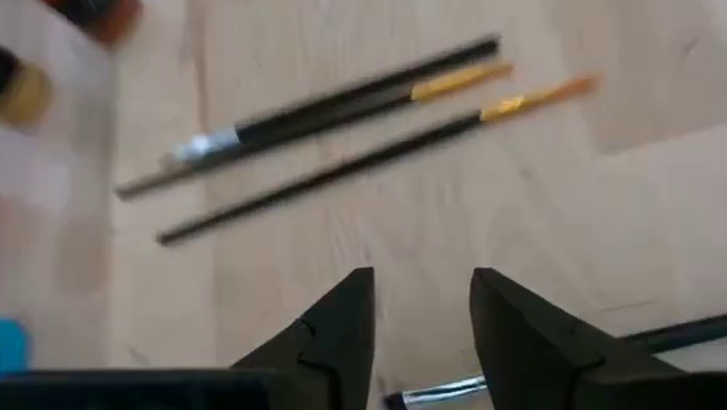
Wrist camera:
Input: Compare the depth of the point at (38, 271) and the point at (319, 190). Which is farther? Answer in a sentence.
Output: The point at (38, 271) is further away.
Input: Work out how far the point at (572, 339) is from the camera's viewpoint. Tell me briefly.
Output: Approximately 0.07 meters.
Input: What's the z-distance of the point at (115, 4) from the camera? Tell me briefly.
Output: About 0.20 meters.
Input: The point at (535, 223) is how far from the point at (572, 339)? Tell me briefly.
Output: 0.07 meters or so.
Input: Say the depth of the point at (535, 223). Answer in a sentence.
Output: I'd say 0.13 meters.
Input: Distance of the point at (519, 264) relative to the point at (115, 4)? Tell me briefly.
Output: Close to 0.21 meters.
Input: What's the camera's distance to the point at (565, 139)? Answer in a sentence.
Output: It's 0.14 meters away.
Input: I'm wondering how far the point at (565, 139) is from the point at (38, 271). Tell me briefly.
Output: 0.22 meters or so.
